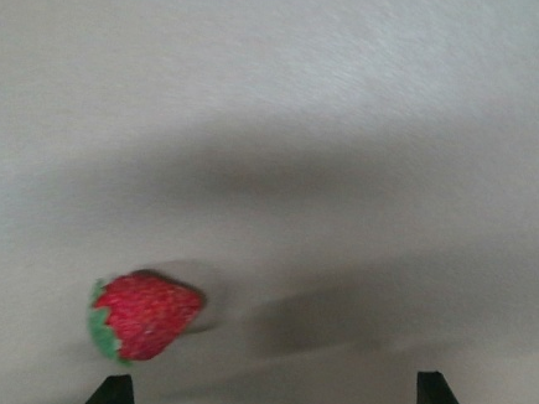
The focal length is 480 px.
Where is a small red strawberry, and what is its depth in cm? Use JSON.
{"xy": [140, 310], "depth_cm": 16.2}
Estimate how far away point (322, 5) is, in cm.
16.0
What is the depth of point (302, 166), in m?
0.17
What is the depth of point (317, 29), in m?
0.16
